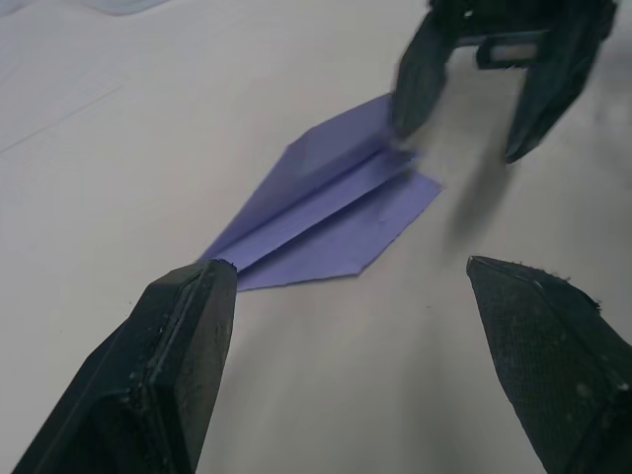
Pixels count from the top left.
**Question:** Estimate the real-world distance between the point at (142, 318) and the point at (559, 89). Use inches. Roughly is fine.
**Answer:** ~6 inches.

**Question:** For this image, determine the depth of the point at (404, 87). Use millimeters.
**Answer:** ~163 millimeters.

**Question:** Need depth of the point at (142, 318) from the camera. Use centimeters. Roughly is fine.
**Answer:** ~7 centimeters.

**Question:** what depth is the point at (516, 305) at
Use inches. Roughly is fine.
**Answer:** ~3 inches.

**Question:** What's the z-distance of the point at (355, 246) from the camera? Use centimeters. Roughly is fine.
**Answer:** ~18 centimeters.

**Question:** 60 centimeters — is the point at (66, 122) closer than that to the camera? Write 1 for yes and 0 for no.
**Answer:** 1

